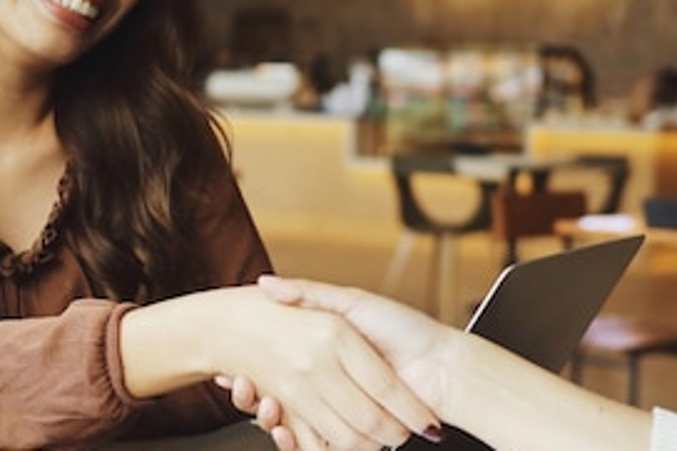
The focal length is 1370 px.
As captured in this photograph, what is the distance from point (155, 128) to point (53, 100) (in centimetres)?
15

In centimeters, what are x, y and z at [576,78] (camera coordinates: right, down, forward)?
(232, -143, 1321)

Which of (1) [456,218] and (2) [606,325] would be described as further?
(1) [456,218]

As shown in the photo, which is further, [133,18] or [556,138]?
[556,138]

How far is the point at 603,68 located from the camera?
15460 mm

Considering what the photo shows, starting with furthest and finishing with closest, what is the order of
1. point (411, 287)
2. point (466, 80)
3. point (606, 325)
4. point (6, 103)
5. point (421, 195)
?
point (466, 80), point (421, 195), point (411, 287), point (606, 325), point (6, 103)

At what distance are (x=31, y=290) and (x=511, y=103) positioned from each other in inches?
432

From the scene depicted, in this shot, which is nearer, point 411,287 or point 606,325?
point 606,325

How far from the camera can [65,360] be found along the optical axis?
4.13 ft

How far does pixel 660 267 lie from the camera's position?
10.0 meters

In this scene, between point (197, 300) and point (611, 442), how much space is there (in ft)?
1.28

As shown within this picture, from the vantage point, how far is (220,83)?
12.9m

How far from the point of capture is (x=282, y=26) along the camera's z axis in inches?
708

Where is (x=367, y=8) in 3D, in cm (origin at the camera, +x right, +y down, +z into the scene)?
(37, -277, 1735)

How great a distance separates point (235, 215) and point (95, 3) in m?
0.40

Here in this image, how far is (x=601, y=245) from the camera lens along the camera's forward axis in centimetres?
131

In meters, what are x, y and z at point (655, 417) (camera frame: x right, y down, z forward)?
(0.28, 0.17, 1.18)

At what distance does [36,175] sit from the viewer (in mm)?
1839

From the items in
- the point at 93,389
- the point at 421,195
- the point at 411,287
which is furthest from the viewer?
the point at 421,195

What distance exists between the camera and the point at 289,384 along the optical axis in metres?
1.23

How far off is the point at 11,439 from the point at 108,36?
796mm

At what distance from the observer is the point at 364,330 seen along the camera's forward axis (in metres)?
1.28

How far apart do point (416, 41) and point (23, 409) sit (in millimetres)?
16148
